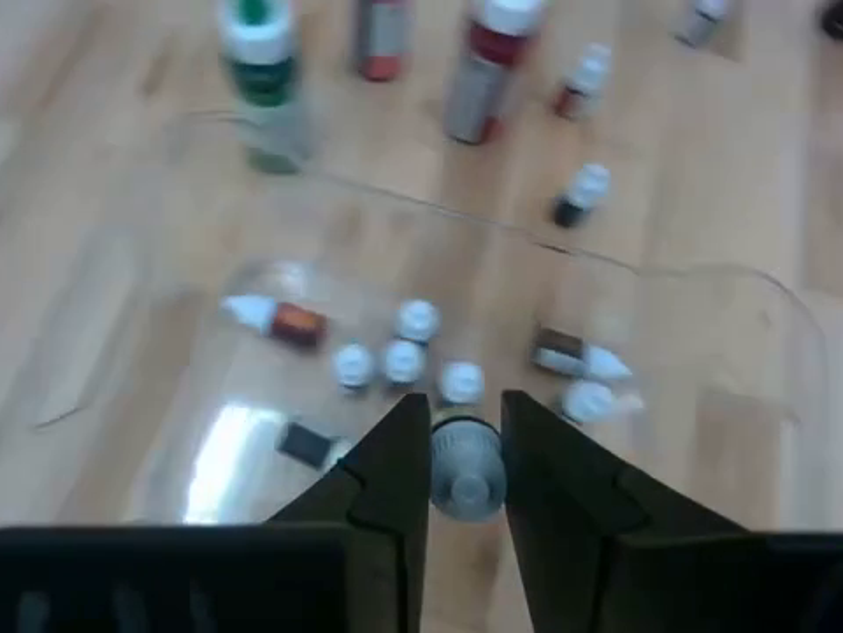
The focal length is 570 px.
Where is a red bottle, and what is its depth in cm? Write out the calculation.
Position in the image: (490, 76)
Edges: (461, 56), (514, 75)
Size in the image = sqrt((514 - 461)^2 + (75 - 56)^2) = 56 px
Actual size ≈ 2.8 cm
Depth = focal length * actual size / size in the image = 570 * 2.8 / 56 = 28.5 cm
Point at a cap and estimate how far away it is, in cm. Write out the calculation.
Position in the image: (468, 466)
Edges: (468, 419), (468, 521)
Size in the image = 521 - 419 = 102 px
Actual size ≈ 1.7 cm
Depth = focal length * actual size / size in the image = 570 * 1.7 / 102 = 9.5 cm
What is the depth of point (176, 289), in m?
0.29
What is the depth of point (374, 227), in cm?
31.7
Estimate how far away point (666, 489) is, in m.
0.07
